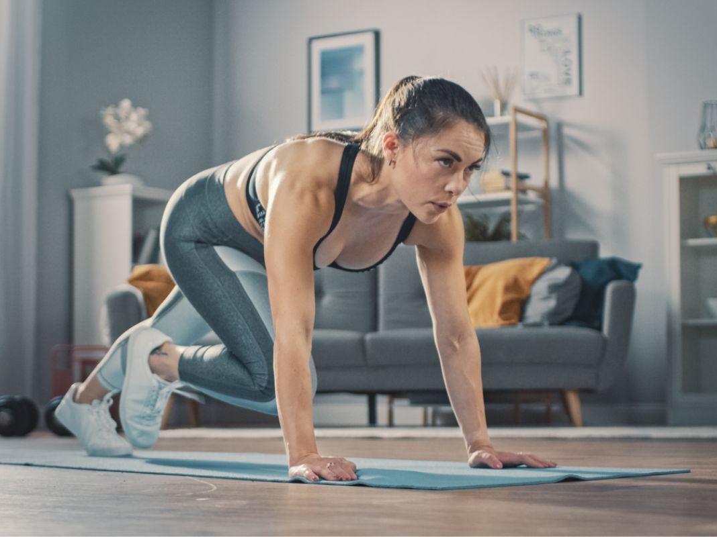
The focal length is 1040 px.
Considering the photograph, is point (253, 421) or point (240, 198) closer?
point (240, 198)

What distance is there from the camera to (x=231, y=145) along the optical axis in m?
6.51

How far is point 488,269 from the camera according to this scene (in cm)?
463

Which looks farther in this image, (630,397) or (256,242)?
(630,397)

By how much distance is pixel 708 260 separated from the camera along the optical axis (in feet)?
15.2

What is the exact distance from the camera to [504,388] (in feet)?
13.6

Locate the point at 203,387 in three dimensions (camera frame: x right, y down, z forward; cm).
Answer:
(-32, 25, 217)

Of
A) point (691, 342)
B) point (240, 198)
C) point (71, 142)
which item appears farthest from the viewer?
point (71, 142)

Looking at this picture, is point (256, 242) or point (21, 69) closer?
point (256, 242)

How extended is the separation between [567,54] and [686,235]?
55.6 inches

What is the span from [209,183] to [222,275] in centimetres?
20

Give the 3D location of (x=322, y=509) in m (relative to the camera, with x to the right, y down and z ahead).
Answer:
(-0.05, 0.30, 1.31)

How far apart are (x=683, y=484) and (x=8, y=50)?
169 inches

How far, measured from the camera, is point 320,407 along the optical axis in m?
5.84

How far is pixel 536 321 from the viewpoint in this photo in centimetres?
437

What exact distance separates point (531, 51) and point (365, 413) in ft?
7.12

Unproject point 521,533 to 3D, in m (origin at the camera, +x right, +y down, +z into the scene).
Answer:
(0.17, 0.27, 1.06)

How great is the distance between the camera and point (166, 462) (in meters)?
2.29

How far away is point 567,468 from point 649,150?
3.59 m

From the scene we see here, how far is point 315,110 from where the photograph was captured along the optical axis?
6232 mm

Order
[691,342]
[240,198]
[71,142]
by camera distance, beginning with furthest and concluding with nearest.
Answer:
[71,142] > [691,342] > [240,198]

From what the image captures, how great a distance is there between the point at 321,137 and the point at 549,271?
2.78 meters

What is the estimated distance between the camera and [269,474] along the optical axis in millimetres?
1874
